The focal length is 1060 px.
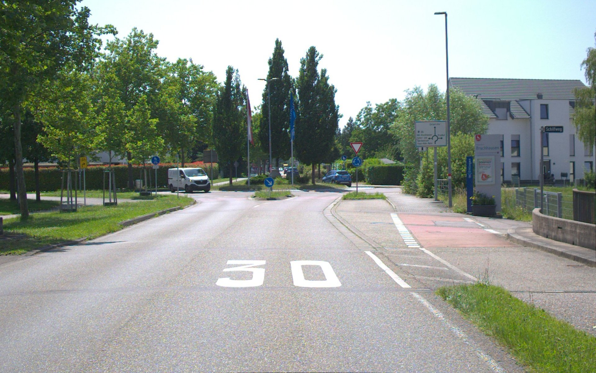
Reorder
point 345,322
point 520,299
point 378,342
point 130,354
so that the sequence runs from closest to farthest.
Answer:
point 130,354 → point 378,342 → point 345,322 → point 520,299

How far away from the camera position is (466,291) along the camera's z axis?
12.6 metres

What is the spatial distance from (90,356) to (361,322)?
3.00m

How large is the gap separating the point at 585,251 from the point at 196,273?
7128mm

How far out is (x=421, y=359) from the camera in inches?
334

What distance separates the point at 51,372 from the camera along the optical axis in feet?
25.5

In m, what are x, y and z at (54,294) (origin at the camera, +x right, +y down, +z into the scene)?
(-2.94, 1.35, 12.96)

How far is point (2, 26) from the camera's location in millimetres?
25423

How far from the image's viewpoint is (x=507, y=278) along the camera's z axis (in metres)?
14.9

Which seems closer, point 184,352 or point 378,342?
point 184,352

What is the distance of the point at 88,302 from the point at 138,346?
3100 mm

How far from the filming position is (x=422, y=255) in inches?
736

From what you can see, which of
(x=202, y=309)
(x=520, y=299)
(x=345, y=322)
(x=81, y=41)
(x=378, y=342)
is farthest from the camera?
(x=81, y=41)

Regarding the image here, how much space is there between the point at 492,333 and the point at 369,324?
128cm

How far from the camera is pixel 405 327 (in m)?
10.1

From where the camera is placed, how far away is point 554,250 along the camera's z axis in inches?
765

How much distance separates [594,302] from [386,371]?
4952 millimetres

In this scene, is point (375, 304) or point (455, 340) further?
point (375, 304)

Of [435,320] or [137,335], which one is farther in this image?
[435,320]

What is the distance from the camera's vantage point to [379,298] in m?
12.5

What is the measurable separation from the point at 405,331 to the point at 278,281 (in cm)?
451

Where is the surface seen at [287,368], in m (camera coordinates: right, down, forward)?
(-0.07, 1.41, 8.12)

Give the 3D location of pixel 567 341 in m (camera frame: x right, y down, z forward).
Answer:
(2.30, 1.33, 9.02)
